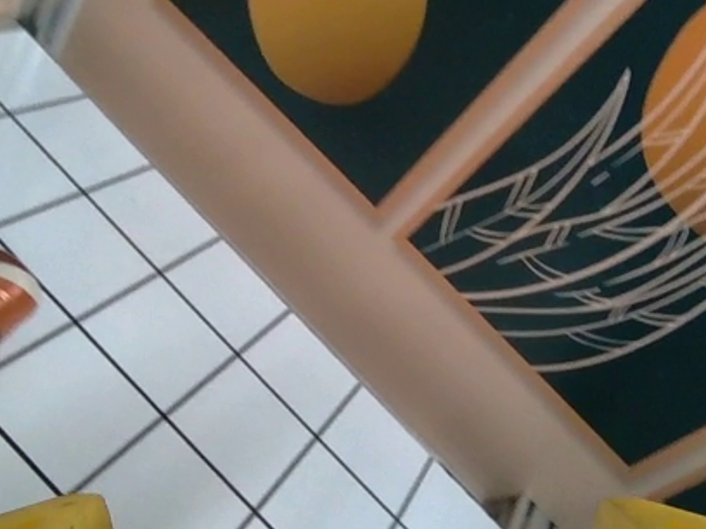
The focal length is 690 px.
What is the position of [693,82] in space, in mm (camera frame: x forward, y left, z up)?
(515, -254, 136)

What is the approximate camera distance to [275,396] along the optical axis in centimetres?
59.5

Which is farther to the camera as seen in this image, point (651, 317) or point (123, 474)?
point (651, 317)

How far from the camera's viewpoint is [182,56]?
70.2 centimetres

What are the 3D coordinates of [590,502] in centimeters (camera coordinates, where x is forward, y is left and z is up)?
(68.2, -23.8, -23.9)

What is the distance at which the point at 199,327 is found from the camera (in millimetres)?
591

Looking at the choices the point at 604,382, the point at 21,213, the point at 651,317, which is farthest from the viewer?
the point at 604,382

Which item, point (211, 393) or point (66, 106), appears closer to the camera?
point (211, 393)

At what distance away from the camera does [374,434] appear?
63.8cm

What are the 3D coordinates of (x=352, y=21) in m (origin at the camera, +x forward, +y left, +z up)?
(0.614, 0.001, 0.216)

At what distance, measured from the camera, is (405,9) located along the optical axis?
1.933 feet

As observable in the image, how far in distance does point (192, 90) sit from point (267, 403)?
1.110 ft

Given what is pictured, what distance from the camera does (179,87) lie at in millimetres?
716

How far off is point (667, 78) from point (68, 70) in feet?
2.023

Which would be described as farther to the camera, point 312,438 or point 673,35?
point 312,438

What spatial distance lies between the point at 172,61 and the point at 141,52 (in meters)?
0.040

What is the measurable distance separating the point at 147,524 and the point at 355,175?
36.6 centimetres

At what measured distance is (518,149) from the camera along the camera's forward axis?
59.1 centimetres

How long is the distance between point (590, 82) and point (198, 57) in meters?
0.382

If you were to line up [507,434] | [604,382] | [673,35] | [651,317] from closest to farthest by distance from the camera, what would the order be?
[673,35] → [651,317] → [604,382] → [507,434]

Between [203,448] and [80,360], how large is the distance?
0.372 ft

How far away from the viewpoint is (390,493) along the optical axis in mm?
603

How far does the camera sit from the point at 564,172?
581 mm
